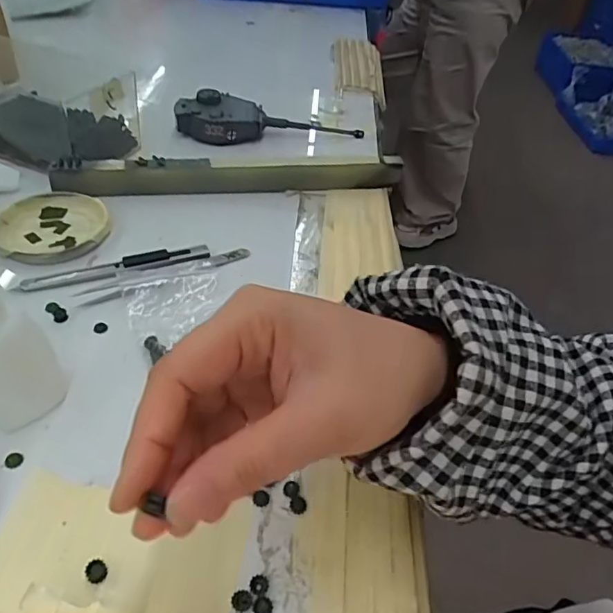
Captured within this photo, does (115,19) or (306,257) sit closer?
(306,257)

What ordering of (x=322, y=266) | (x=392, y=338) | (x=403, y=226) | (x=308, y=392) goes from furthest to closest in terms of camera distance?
(x=403, y=226)
(x=322, y=266)
(x=392, y=338)
(x=308, y=392)

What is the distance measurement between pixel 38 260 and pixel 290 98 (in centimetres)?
91.1

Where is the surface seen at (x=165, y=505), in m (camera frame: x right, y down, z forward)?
(-0.045, 0.063, 0.170)

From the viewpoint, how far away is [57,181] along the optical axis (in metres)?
0.428

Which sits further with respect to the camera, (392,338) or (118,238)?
(118,238)

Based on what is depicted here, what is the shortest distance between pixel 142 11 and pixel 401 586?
1086mm

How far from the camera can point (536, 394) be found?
0.783 feet

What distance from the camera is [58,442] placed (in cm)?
28.1

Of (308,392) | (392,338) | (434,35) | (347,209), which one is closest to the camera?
(308,392)

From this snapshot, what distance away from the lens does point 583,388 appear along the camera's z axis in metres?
0.289

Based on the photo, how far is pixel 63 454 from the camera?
0.277m

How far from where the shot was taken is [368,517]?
0.261m

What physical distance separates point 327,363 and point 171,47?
109.0 cm

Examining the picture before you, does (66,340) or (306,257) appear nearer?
(66,340)

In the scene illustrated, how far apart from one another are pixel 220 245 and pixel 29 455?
199 mm

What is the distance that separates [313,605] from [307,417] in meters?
0.104

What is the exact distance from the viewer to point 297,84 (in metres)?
1.119

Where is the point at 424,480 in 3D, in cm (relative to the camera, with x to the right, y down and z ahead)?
(4.7, 7.0, 21.8)

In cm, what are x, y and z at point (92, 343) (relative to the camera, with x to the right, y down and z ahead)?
(-13.2, 2.3, 32.9)

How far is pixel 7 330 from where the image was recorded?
0.253 metres

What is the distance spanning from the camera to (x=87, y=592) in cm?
22.7

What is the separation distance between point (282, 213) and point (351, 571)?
29.7 centimetres
